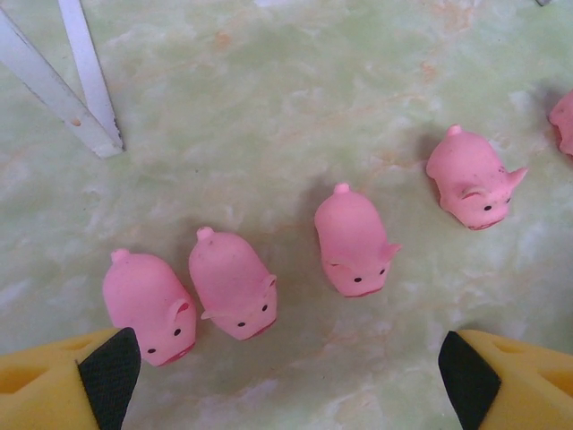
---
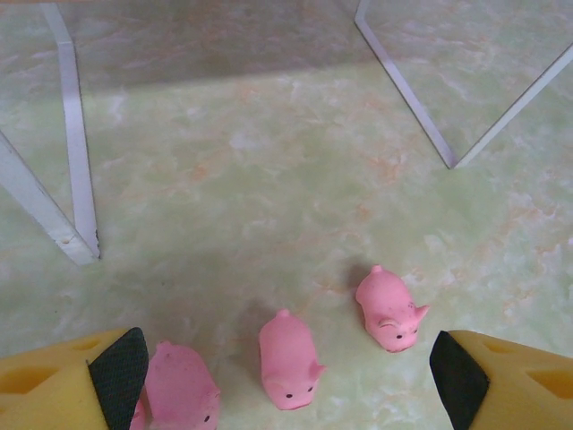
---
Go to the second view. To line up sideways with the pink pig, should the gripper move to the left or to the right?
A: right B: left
A
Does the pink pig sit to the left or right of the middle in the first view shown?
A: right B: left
B
